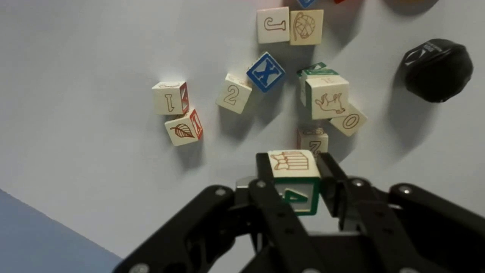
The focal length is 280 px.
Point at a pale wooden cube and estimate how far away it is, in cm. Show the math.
Pixel: (233, 98)
Edge pixels: (228, 109), (240, 79)
Span in the image = √((240 − 228)² + (109 − 79)²) = 32 px
True span ≈ 3.4 cm
Distance from the camera = focal length × true span / span in the image = 280 × 3.4 / 32 = 29.8 cm
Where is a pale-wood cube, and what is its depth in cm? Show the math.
Pixel: (184, 126)
Edge pixels: (169, 135), (200, 122)
Span in the image = √((200 − 169)² + (135 − 122)²) = 34 px
True span ≈ 3.8 cm
Distance from the camera = focal length × true span / span in the image = 280 × 3.8 / 34 = 31.3 cm
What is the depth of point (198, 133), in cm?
31.6
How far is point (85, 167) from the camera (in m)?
0.370
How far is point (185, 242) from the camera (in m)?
0.091
